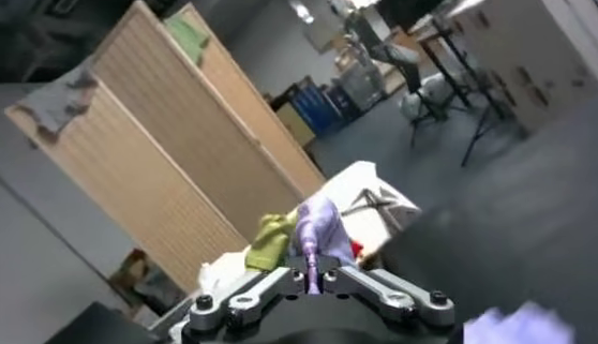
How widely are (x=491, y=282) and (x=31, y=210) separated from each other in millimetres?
5553

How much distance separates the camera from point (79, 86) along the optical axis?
6.562 ft

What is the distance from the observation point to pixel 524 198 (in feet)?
1.64

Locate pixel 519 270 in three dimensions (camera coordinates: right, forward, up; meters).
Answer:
(0.254, 0.402, -0.113)

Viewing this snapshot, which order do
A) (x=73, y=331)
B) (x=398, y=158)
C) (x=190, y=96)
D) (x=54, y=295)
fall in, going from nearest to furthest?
(x=73, y=331)
(x=190, y=96)
(x=398, y=158)
(x=54, y=295)

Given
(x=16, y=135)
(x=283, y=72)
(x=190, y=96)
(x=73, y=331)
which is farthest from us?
(x=283, y=72)

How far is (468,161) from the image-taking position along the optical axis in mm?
2525

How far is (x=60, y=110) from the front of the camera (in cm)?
197.8

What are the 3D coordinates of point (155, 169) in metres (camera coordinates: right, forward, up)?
(-0.877, 2.147, 0.013)

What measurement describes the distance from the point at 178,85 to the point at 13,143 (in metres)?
4.36

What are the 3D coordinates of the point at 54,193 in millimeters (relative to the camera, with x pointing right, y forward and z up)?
(-3465, 4909, -303)

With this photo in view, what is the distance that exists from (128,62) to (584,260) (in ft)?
7.42

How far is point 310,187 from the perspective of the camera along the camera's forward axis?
256.2cm

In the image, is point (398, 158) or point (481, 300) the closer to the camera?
point (481, 300)

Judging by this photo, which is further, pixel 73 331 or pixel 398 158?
pixel 398 158

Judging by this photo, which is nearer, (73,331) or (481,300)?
(481,300)

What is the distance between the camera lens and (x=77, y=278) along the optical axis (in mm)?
4432

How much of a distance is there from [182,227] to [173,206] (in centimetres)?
14.6

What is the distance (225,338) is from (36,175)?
234.47 inches

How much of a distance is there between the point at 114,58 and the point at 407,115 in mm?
2871

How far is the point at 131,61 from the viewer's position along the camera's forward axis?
205.6 centimetres

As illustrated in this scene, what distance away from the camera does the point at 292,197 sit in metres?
2.18

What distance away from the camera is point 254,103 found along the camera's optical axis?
2.40 metres
